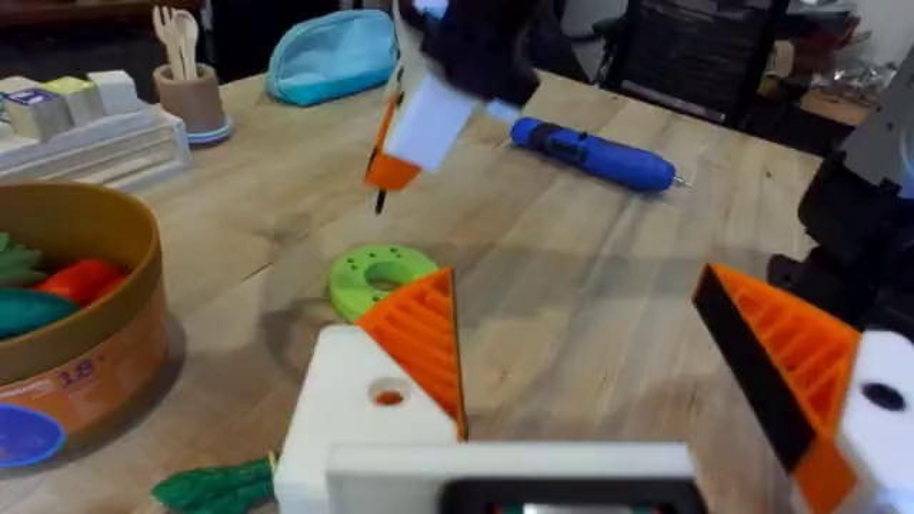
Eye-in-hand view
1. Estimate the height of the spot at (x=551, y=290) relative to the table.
0 mm.
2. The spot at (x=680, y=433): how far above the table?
0 mm.
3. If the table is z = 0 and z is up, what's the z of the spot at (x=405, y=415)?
193 mm.
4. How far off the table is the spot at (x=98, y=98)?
69 mm.
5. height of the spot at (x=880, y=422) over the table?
205 mm.
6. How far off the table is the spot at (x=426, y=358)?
188 mm.
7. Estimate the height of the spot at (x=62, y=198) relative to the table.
90 mm.
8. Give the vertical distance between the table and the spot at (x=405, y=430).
194 mm.
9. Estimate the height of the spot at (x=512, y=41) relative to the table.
216 mm.
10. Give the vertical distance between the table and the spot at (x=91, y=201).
89 mm.
